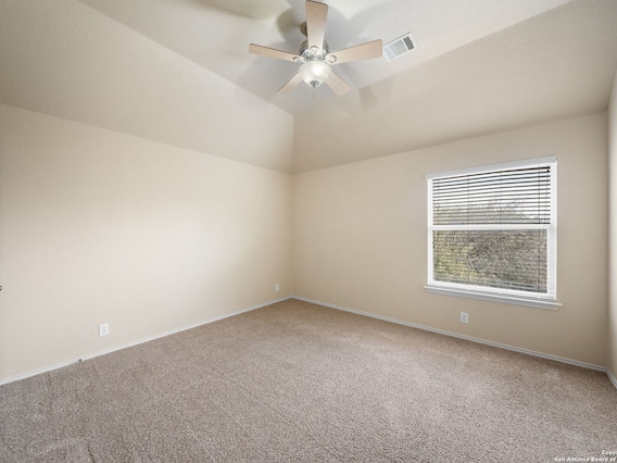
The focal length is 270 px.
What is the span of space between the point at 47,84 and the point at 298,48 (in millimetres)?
2235

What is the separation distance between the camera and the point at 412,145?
360 cm

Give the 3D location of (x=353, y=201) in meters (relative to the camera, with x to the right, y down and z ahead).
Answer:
(0.71, -0.47, 4.31)

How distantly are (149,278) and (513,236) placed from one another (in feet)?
14.0

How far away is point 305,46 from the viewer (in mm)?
2117

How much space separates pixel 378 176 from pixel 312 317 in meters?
2.34

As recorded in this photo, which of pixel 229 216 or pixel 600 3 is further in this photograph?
pixel 229 216

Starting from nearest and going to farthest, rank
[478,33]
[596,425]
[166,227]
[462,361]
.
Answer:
1. [596,425]
2. [478,33]
3. [462,361]
4. [166,227]

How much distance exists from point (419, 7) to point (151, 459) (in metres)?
3.49

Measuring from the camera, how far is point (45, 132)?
95.9 inches

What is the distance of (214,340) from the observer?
3.16m

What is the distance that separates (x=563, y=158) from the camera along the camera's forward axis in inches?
109

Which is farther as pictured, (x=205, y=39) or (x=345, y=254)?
(x=345, y=254)

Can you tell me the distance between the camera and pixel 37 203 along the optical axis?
2.40 m

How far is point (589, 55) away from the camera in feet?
7.39

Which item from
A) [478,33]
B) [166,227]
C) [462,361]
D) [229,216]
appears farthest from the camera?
[229,216]

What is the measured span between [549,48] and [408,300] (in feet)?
9.57

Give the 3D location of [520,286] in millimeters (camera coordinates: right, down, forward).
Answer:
(2344, 611, 3046)

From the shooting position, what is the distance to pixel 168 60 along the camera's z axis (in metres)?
2.48

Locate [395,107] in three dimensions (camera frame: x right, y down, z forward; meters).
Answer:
(1.02, -1.46, 3.19)

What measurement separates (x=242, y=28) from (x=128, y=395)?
3.12 m

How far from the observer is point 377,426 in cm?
184
